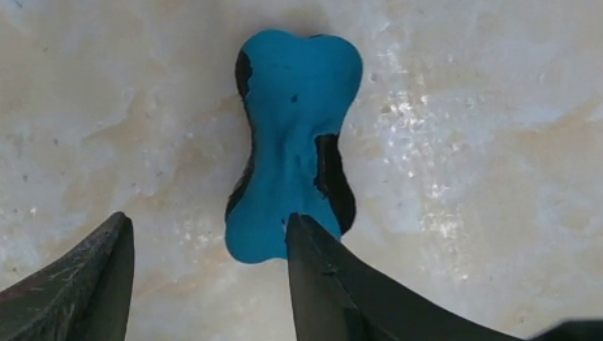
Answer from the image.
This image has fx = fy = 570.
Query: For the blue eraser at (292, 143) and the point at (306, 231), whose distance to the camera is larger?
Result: blue eraser at (292, 143)
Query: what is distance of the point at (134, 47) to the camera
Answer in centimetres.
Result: 18.3
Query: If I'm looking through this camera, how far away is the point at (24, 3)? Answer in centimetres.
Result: 17.6
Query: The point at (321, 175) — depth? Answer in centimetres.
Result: 18.3
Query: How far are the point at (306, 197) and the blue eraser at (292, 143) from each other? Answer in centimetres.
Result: 1.8
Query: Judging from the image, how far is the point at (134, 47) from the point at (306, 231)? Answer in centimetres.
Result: 9.6
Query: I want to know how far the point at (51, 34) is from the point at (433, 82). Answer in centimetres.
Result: 12.9
